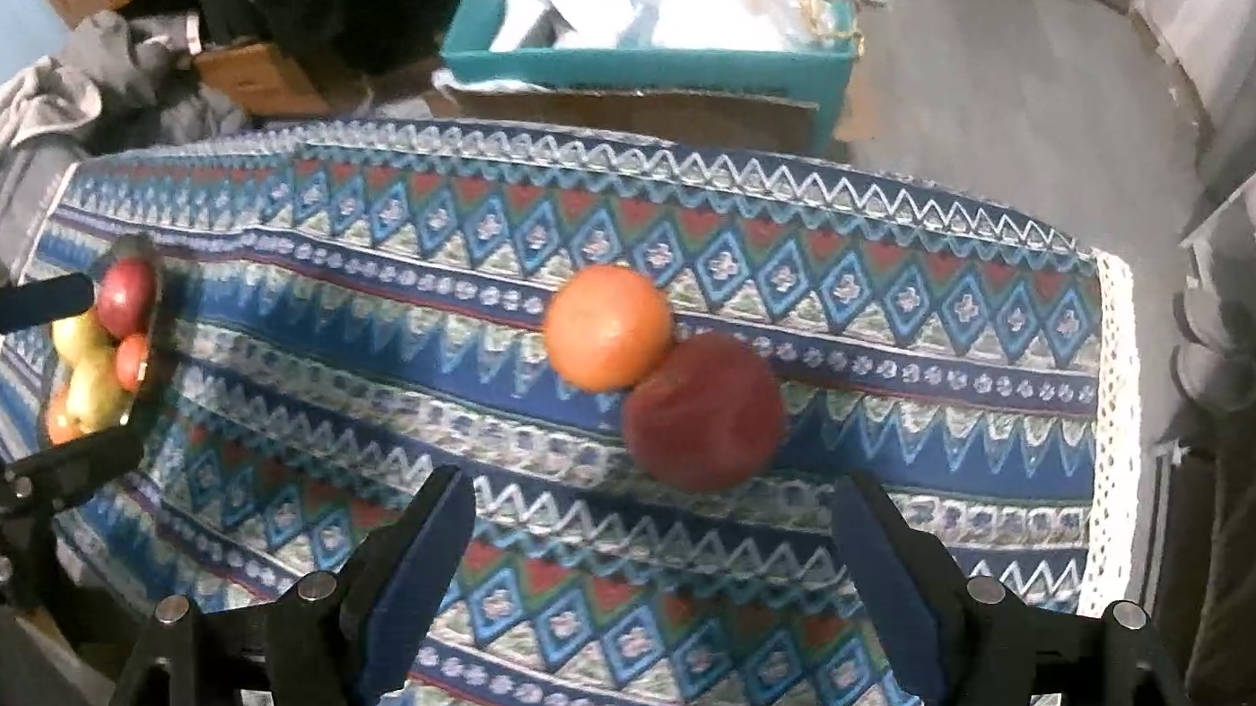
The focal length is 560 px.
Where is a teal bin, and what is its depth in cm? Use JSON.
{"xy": [814, 78], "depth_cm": 39.9}
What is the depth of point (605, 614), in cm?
24.9
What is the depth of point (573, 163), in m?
0.315
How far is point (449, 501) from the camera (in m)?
0.100
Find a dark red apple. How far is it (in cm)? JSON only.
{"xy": [704, 422], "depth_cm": 22.3}
